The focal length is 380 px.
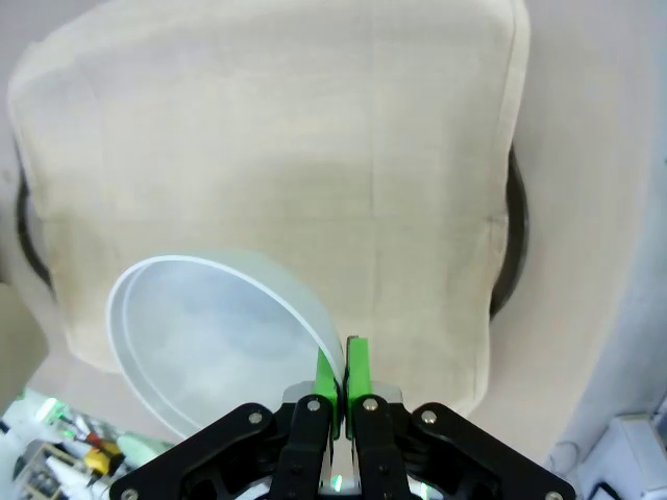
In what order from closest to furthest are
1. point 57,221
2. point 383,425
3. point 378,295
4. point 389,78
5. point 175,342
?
point 383,425 < point 175,342 < point 389,78 < point 378,295 < point 57,221

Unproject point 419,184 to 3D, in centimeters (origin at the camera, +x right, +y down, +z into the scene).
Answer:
(5.3, -4.6, 23.2)

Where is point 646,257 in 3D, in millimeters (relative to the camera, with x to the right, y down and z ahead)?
(1166, 0, 1073)

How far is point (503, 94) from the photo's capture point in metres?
0.182

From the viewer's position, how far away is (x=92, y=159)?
0.852ft

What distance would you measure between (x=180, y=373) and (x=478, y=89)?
227mm

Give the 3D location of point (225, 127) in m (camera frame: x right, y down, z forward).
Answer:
(-0.072, -0.086, 0.235)

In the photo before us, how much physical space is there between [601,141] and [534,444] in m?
0.299

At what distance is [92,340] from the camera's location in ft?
1.101

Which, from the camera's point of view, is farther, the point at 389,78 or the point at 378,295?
the point at 378,295

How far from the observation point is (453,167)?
22.3 cm

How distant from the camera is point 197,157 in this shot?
0.247 meters

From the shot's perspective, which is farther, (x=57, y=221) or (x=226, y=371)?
(x=57, y=221)

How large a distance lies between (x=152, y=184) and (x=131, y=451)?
0.664 metres

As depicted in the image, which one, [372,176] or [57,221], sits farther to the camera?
[57,221]

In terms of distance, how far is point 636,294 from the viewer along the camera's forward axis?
3.734 ft

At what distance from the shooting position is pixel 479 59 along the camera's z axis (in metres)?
0.186

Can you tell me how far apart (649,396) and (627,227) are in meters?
1.903

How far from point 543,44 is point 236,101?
20.0 cm

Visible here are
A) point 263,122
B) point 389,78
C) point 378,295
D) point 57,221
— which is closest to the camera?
point 389,78

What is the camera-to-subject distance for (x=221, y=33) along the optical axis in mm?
205

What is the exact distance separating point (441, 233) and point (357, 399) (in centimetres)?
16.0

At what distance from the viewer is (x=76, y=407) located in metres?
0.446
